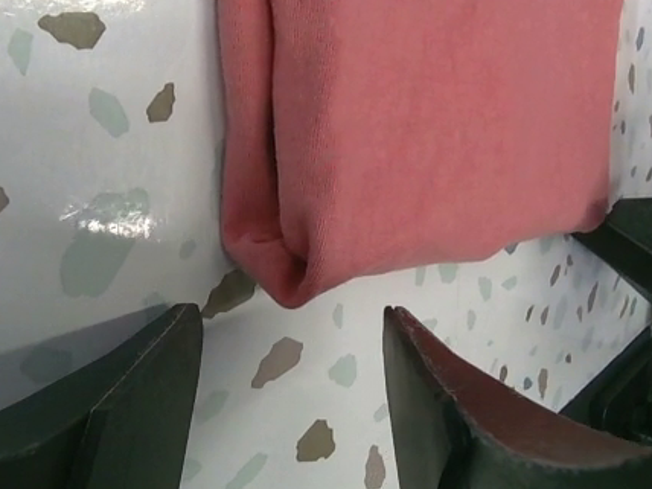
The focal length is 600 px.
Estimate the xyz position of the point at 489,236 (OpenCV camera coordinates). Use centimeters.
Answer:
(6.0, -0.3, 21.9)

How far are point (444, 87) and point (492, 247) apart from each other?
0.234ft

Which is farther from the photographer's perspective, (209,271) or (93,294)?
(209,271)

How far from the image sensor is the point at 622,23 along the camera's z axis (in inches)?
13.34

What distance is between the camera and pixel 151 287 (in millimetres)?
143

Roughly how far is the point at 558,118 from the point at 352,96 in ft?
0.47

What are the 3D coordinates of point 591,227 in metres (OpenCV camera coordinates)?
(0.139, -0.009, 0.311)

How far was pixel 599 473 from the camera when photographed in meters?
0.04

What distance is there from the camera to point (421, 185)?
0.18m

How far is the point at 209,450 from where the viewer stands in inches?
6.54

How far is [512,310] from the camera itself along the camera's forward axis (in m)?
0.29

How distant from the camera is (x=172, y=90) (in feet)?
0.45

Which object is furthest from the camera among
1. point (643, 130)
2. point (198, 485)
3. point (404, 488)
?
point (643, 130)

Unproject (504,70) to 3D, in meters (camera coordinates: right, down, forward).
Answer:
(0.065, -0.063, 0.213)

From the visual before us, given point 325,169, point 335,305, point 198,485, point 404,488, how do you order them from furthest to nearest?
point 335,305
point 198,485
point 325,169
point 404,488

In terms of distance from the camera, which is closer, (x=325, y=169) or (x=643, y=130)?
(x=325, y=169)

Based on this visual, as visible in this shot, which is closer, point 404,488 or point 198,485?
point 404,488

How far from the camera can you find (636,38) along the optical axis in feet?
1.18

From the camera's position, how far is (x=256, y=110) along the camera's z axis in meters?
0.15

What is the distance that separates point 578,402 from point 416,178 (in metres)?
0.28

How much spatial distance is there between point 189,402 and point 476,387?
0.07 meters

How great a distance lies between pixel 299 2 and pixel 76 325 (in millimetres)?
90

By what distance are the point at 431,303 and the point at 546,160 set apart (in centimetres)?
7.9
